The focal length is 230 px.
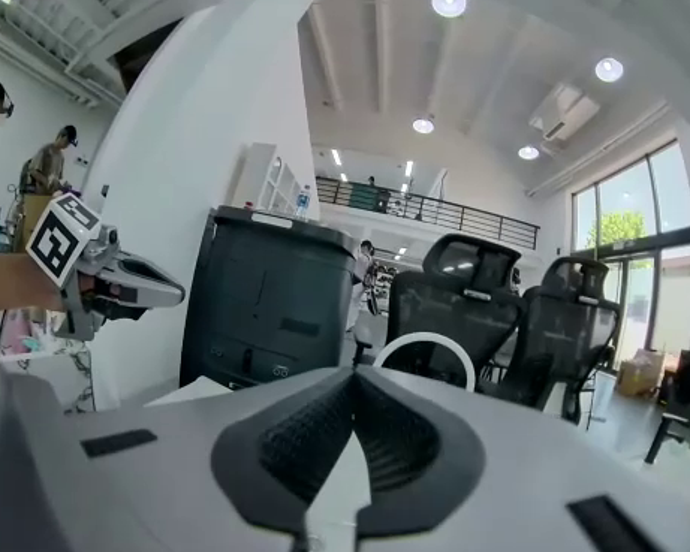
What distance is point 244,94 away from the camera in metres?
0.604

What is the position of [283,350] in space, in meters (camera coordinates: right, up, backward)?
(-0.197, -0.242, -0.704)

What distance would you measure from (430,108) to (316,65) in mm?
3309

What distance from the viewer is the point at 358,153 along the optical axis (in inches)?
241.67

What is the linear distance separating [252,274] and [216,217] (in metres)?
0.228

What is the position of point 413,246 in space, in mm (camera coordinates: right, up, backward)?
(2000, 855, -6330)

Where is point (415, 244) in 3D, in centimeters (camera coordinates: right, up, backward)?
(204.1, 89.7, -631.2)

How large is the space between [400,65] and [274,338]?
20.857 feet

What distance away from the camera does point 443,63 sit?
3424 mm

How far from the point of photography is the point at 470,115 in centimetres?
465.1

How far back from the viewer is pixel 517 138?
173.61 inches

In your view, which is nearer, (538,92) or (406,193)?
(538,92)

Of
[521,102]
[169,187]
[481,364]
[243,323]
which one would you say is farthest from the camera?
[521,102]

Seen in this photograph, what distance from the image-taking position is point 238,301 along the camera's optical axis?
2.305 ft

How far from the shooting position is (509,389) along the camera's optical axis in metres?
0.814

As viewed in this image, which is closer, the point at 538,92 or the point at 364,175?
the point at 538,92

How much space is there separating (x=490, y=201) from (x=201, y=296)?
7.007 m

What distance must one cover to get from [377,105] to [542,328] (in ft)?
22.969

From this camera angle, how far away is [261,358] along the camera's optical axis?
701 mm

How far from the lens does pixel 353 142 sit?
5.918m

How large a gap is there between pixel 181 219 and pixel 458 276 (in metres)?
0.861

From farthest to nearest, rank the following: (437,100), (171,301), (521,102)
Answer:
(437,100) > (521,102) > (171,301)
